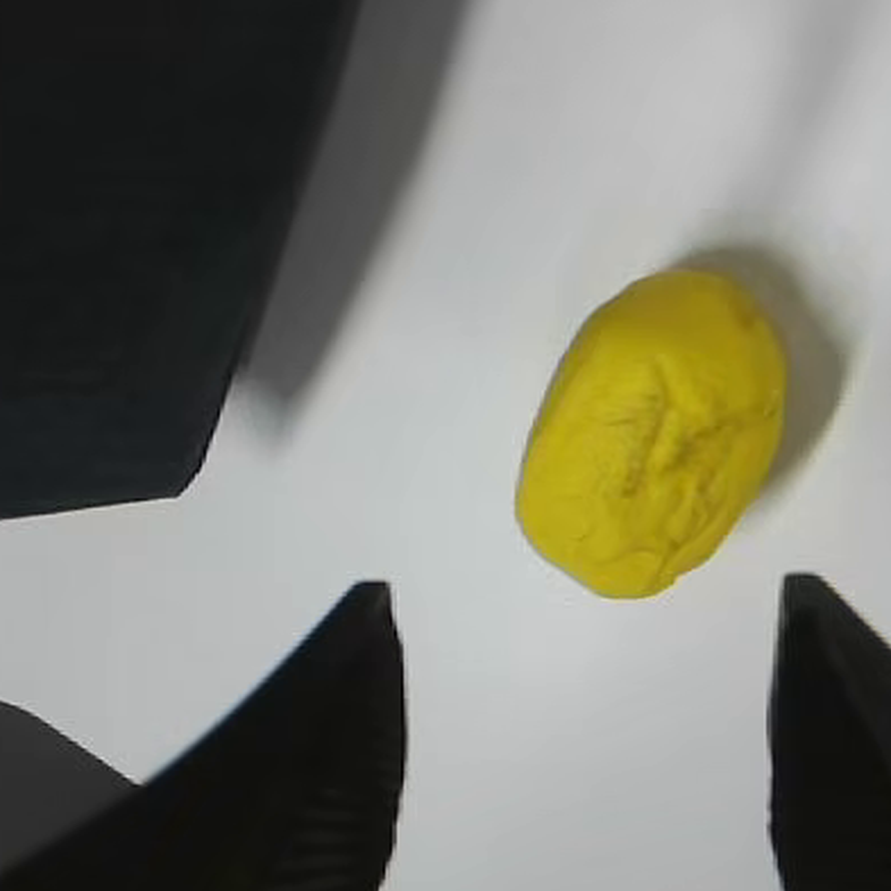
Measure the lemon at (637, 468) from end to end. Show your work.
True span ≈ 6.4 cm
Edges: (576, 579), (741, 282)
Span in pixels = √((741 - 576)² + (579 - 282)²) = 340 px
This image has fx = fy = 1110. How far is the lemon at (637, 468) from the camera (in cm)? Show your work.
Distance = focal length · true span / span in pixels = 1110 · 6.4 / 340 = 20.9 cm
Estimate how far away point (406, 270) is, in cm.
25.8
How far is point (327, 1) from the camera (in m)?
0.206
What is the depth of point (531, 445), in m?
0.207
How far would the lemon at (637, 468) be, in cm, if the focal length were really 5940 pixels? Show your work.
Distance = focal length · true span / span in pixels = 5940 · 6.4 / 340 = 111.8 cm
